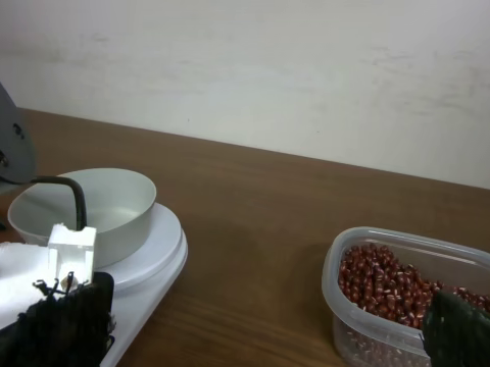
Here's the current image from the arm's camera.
1. Tell me the sideways offset of the scale near <156, 267> relative to the end effector. (Unit: meters) Roughly is fine. Use signs: + is right.
-0.11
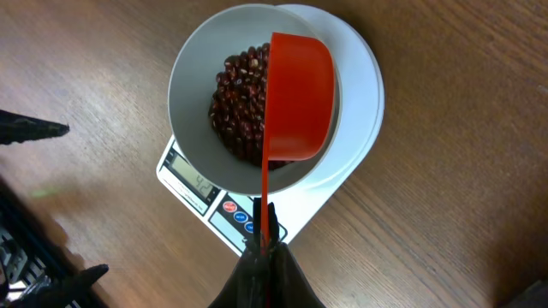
2. Tell me the sideways offset of the white bowl near <184, 95> relative to the end effector. (Unit: meters) Roughly is fine. Use signs: + is right.
-0.07
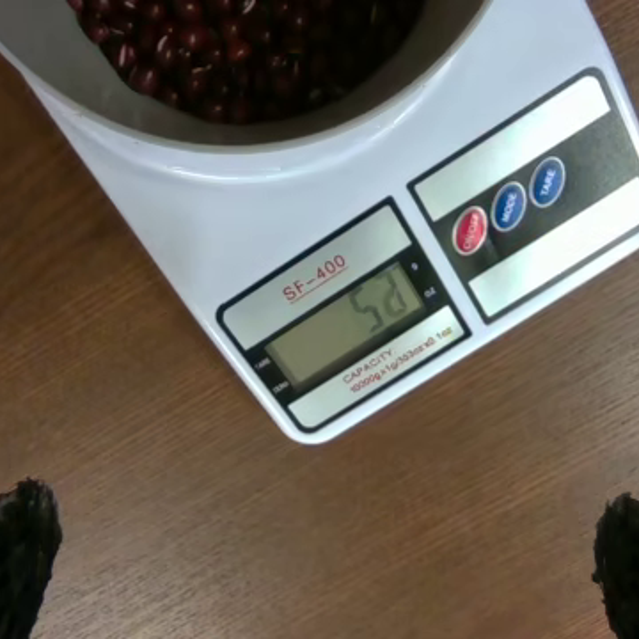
3. Tell me the sideways offset of the display near <366, 329> relative to the end effector. (Unit: meters) Roughly is fine. Positive means right.
0.01
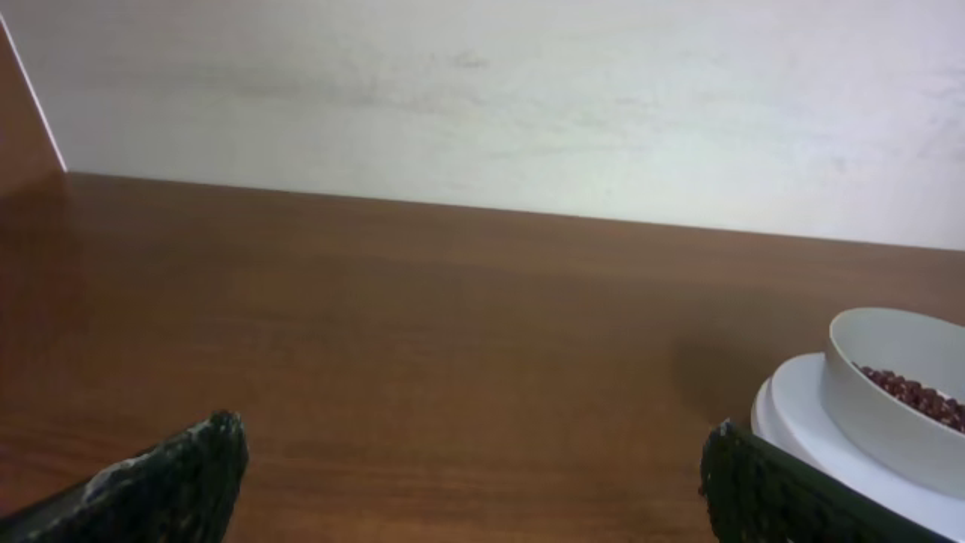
4. Tell me the sideways offset of the bowl near <890, 346> relative to the end effector. (Unit: meters) Roughly is fine. Positive means right.
0.26
